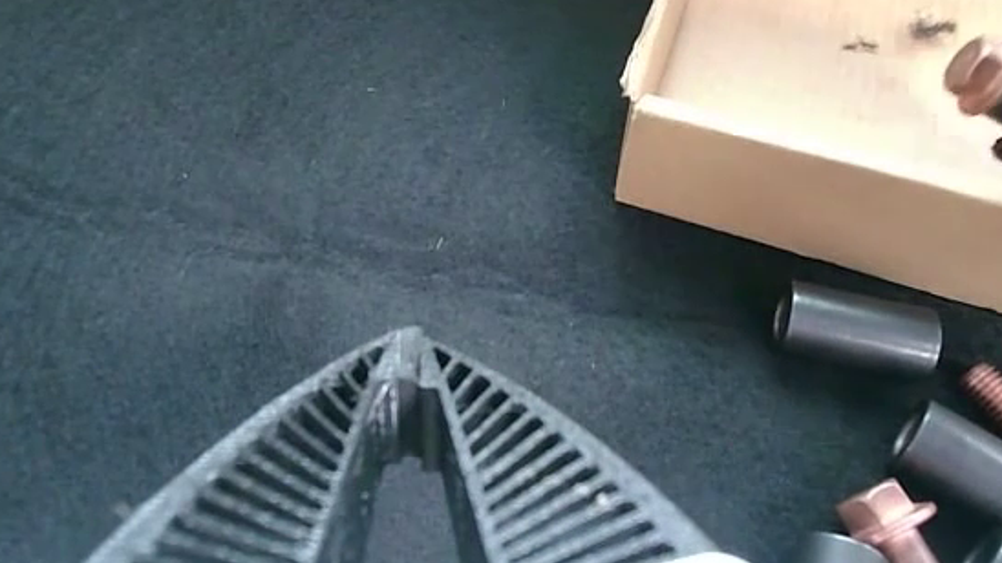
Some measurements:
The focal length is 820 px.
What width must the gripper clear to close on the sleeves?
roughly 16 mm
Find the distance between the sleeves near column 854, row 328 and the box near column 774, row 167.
roughly 41 mm
